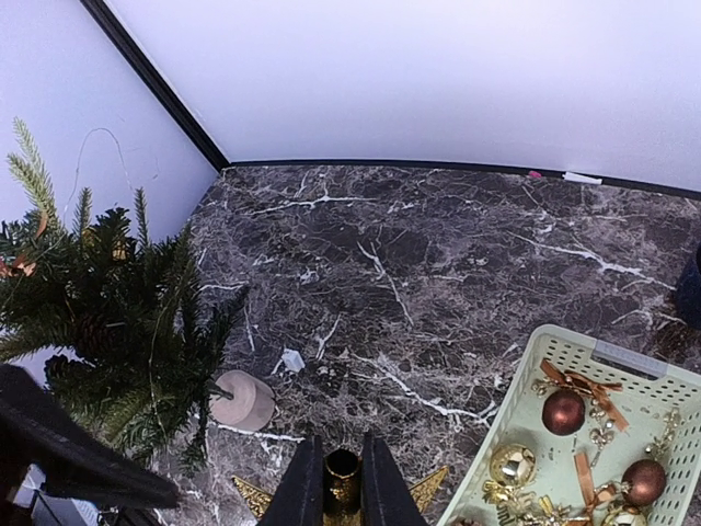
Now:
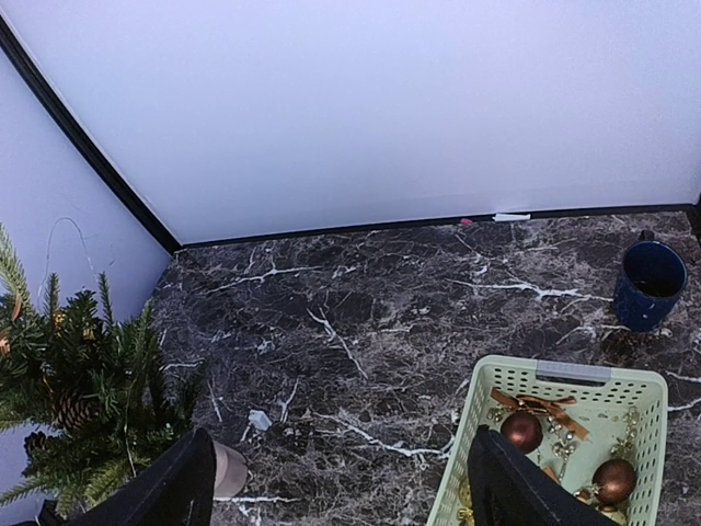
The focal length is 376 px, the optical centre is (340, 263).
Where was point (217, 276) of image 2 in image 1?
[265, 198]
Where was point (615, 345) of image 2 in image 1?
[669, 338]
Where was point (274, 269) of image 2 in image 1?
[326, 195]
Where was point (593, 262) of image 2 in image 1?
[660, 244]
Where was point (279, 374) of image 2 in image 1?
[320, 307]
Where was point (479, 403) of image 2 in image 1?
[527, 373]
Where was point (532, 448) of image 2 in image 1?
[572, 431]
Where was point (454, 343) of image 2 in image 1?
[508, 302]
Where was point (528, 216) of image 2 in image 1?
[599, 181]
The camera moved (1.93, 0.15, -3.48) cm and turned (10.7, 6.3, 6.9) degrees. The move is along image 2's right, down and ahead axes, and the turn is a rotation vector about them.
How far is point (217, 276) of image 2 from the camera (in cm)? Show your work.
In image 1: (265, 198)
Lens distortion: small
Without the rotation = (265, 198) rotated by (-10.7, -6.3, -6.9) degrees = (219, 280)
Parallax in y = 280 - 276 = 4 px, too small to triangulate
Depth by eye ≈ 76.4 cm
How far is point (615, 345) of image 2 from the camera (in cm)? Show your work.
In image 1: (669, 338)
Lens distortion: too large to triangulate
Depth by eye ≈ 37.7 cm
